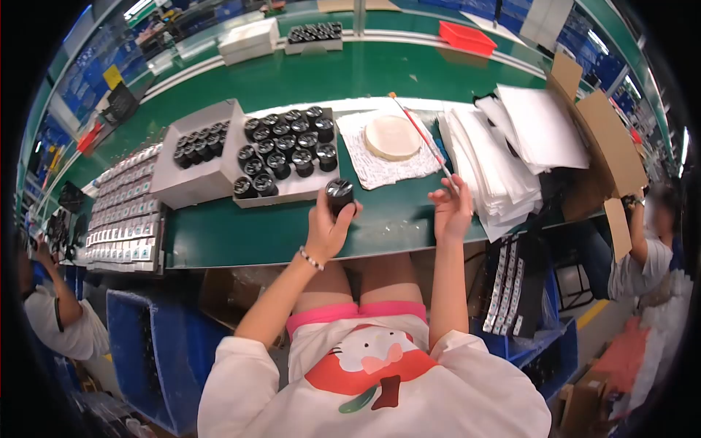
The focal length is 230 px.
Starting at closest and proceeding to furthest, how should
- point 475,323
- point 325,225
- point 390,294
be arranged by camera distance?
point 325,225 < point 390,294 < point 475,323

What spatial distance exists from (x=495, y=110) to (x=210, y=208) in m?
0.653

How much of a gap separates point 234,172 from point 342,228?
252mm

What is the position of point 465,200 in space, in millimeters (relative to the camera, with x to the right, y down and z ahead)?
(169, -36, 328)

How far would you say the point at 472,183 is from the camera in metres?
0.387

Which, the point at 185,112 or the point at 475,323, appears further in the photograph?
the point at 475,323

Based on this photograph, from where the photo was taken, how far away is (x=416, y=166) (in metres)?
0.442

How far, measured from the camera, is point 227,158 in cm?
35.3

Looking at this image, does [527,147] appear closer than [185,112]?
Yes

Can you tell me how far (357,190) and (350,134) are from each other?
0.140 metres

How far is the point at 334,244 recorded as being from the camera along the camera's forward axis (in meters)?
0.309

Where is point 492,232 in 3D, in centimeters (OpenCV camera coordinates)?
(27.8, 2.0, 40.7)

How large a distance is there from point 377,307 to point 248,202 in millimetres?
375

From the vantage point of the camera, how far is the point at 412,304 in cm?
51.9

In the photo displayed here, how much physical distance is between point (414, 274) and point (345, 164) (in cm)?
33.8

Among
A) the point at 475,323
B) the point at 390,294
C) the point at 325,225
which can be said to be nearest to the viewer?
the point at 325,225

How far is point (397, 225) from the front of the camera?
0.402 meters

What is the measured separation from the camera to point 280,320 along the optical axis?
30.2 cm

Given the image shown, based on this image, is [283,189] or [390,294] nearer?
[283,189]

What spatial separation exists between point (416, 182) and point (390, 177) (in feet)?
0.185

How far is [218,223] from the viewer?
1.493ft

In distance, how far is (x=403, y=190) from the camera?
428mm

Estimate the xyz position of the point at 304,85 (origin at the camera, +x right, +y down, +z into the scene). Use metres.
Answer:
(-0.172, -0.439, 0.605)
